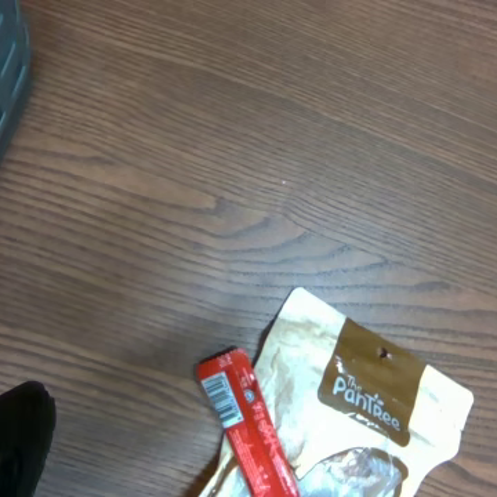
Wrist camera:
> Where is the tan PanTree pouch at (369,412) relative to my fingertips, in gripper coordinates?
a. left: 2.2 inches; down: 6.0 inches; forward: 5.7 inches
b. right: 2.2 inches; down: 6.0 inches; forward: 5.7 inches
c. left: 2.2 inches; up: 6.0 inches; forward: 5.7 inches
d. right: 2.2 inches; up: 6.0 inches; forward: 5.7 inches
b. right: 2.2 inches; down: 6.0 inches; forward: 5.7 inches
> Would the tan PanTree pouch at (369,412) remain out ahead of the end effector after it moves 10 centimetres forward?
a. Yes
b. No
a. Yes
